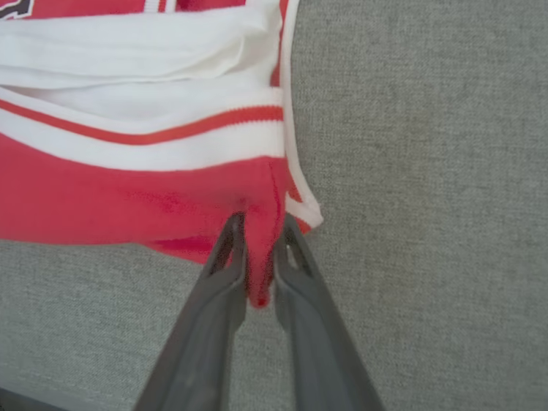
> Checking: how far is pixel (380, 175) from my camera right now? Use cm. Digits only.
12.3
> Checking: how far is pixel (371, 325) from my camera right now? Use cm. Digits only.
12.6
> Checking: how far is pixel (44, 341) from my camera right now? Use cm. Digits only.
15.9
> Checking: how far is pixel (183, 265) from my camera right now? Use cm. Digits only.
14.1
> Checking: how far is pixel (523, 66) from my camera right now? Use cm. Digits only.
12.0
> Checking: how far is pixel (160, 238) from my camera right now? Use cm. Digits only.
13.3
